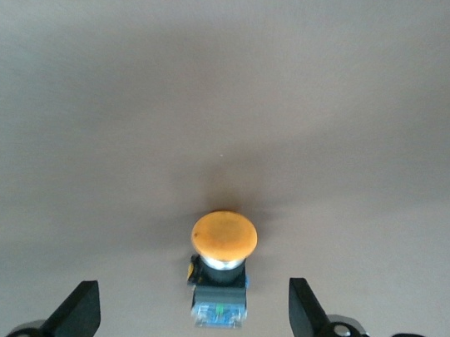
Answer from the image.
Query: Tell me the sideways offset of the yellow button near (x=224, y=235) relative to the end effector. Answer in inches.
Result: 0.6 in right, roughly.
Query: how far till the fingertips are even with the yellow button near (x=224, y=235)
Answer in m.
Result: About 0.028 m along the axis.
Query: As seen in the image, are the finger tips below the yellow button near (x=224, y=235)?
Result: Yes.
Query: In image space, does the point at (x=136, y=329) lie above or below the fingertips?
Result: The point at (x=136, y=329) appears below the fingertips in the photo.
